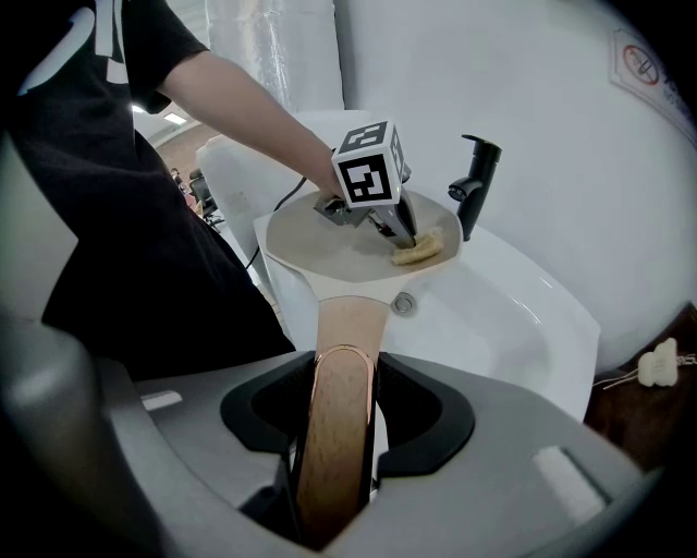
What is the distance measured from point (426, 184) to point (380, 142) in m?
0.337

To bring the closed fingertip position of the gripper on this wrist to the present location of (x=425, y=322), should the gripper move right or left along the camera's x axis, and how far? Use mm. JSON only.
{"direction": "right", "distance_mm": 138}

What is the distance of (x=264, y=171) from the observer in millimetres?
365

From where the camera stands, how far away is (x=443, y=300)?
10.58 inches

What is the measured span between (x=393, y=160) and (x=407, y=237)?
0.437ft

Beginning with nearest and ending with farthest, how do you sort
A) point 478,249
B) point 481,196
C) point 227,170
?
point 481,196 < point 478,249 < point 227,170

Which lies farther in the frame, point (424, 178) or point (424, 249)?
point (424, 178)

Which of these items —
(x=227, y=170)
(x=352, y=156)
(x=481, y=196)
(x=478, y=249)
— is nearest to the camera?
(x=352, y=156)

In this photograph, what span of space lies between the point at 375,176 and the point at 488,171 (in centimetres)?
19.8

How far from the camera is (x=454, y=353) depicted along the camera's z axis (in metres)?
0.223

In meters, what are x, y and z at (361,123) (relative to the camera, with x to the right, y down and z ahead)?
(0.033, -0.460, 0.390)

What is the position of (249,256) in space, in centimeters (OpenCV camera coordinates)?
(-32.9, -6.4, 49.1)

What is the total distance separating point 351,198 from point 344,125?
388mm

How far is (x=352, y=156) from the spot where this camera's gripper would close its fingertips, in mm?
179

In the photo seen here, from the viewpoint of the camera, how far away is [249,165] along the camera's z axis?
337 mm

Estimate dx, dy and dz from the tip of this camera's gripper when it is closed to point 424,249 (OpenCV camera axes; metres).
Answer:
(0.128, -0.097, 0.146)

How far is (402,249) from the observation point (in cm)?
28.1

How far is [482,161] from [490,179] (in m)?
0.034

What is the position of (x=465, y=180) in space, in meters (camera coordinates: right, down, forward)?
(0.165, -0.137, 0.187)

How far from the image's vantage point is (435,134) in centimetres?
28.8

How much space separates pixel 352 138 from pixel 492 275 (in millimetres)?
303

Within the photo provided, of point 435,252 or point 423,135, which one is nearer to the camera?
point 435,252

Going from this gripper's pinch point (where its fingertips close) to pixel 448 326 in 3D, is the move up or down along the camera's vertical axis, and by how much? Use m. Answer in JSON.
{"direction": "down", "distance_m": 0.032}

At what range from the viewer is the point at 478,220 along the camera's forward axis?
1.026ft

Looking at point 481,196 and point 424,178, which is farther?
point 424,178

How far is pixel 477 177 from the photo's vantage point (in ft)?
0.651

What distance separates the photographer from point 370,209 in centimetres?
21.9
